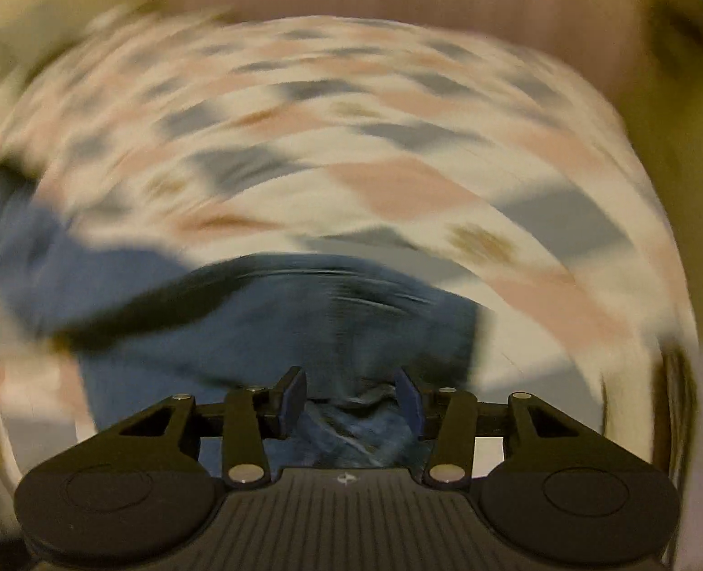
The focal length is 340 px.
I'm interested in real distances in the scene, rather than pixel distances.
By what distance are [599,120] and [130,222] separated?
0.990m

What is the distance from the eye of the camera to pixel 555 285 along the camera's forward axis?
363 mm

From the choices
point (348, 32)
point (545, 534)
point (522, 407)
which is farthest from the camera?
point (348, 32)

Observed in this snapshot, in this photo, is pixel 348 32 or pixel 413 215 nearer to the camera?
pixel 413 215

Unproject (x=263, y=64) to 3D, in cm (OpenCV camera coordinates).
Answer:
(-21.6, -55.0, 68.7)

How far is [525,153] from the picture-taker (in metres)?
0.434

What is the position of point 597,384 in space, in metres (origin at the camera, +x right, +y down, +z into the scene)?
(0.278, 0.109, 0.295)

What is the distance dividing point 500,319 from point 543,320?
0.056m

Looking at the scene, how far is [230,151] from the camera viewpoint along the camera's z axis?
0.491 m

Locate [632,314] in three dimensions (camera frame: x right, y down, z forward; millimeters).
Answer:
(379, 35, 336)

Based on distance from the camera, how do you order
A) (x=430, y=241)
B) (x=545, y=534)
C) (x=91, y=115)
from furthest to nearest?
(x=91, y=115)
(x=430, y=241)
(x=545, y=534)

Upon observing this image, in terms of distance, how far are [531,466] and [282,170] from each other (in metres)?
0.484

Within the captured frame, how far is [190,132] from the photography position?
53.2 centimetres

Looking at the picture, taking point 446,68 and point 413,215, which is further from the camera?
point 446,68

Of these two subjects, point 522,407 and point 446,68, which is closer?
point 522,407

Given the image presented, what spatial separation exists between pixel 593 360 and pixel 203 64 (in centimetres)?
106.2

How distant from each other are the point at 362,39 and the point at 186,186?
0.678 metres

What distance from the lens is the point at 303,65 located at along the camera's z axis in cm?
66.6

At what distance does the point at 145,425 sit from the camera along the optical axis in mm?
70

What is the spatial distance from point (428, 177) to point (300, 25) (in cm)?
85.6

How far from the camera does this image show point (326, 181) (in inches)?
17.72

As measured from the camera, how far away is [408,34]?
782 millimetres

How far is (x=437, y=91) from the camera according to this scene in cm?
61.2
